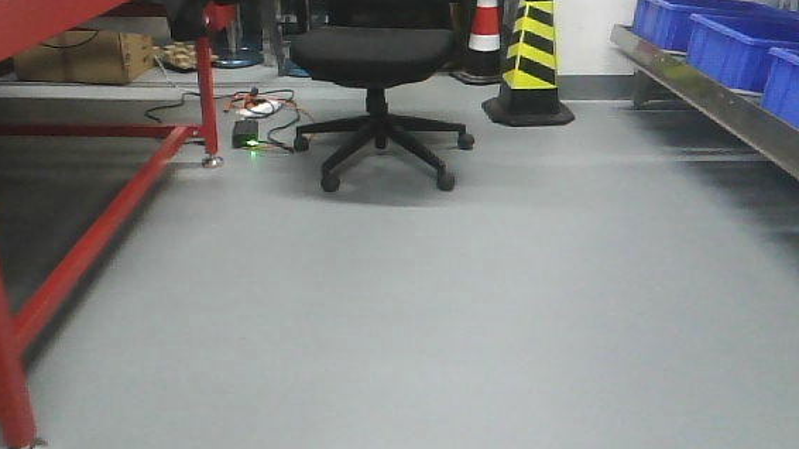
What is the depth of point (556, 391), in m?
1.383
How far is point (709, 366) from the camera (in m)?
1.428
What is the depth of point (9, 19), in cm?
114.6
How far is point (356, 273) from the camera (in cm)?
185.1
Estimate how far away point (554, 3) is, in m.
2.832
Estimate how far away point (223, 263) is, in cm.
187.1
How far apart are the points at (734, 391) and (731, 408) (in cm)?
3.8
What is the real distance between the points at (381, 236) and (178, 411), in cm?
84.8
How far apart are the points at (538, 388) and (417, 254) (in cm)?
58.1
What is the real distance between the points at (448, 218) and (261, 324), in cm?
69.9
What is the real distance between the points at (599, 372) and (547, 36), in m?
1.673
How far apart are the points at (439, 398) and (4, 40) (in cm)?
102.3
